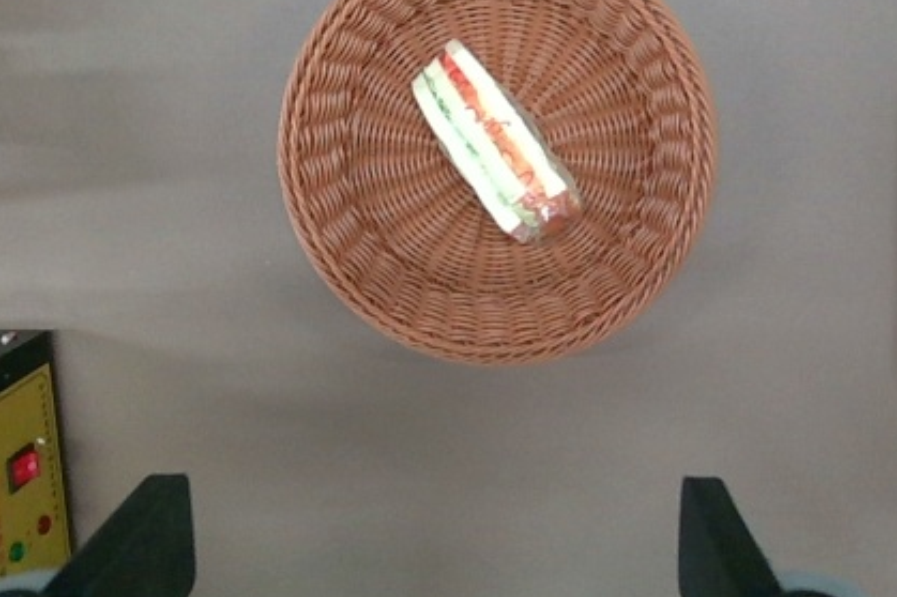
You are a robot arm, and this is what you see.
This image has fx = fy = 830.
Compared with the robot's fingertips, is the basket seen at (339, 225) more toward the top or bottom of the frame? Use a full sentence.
The basket seen at (339, 225) is closer to the top edge than the robot's fingertips.

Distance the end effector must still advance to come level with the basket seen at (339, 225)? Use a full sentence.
Depth-wise, along the approach, the basket seen at (339, 225) lies in front of the fingers by 0.432 metres.

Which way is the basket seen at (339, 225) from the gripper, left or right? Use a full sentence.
With the gripper as reference, the basket seen at (339, 225) sits to the left.

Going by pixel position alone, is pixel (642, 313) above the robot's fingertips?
Yes.

